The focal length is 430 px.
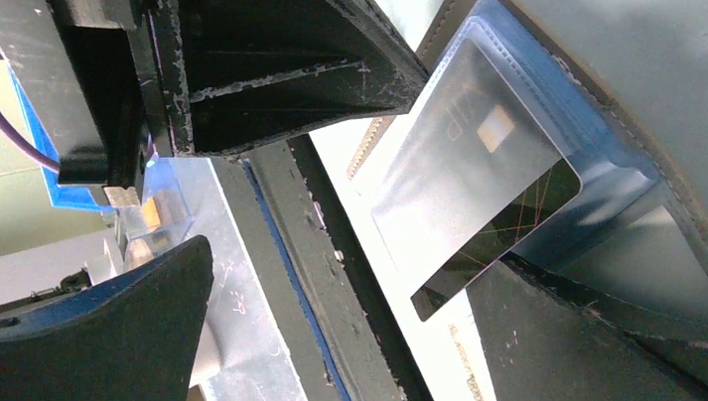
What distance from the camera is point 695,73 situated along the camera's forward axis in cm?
9.4

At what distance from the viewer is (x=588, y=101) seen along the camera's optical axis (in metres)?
0.101

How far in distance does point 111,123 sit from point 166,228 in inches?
17.71

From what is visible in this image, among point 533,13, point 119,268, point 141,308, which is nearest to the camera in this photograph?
point 141,308

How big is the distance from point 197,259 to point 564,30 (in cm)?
12.2

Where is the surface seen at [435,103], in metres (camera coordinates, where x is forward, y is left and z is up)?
(0.134, -0.025, 0.030)

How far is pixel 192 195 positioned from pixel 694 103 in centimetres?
39.3

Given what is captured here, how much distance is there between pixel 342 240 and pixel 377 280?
0.031 m

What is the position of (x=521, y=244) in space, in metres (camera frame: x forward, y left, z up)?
(0.119, -0.046, -0.012)

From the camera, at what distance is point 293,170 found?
24.3 cm

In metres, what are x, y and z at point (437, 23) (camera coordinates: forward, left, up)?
(0.142, -0.028, 0.059)

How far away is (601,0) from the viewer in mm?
104

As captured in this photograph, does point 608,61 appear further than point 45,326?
Yes

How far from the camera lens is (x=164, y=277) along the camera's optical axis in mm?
106

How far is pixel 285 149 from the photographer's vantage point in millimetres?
244

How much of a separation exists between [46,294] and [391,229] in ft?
3.044

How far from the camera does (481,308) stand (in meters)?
0.133

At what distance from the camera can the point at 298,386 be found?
318 millimetres

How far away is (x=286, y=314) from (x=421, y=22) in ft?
0.718

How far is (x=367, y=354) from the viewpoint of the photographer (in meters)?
0.231

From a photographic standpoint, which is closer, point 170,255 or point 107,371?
point 107,371

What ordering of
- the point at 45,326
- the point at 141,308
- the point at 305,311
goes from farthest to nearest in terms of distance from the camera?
the point at 305,311
the point at 141,308
the point at 45,326

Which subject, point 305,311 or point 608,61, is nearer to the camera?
point 608,61
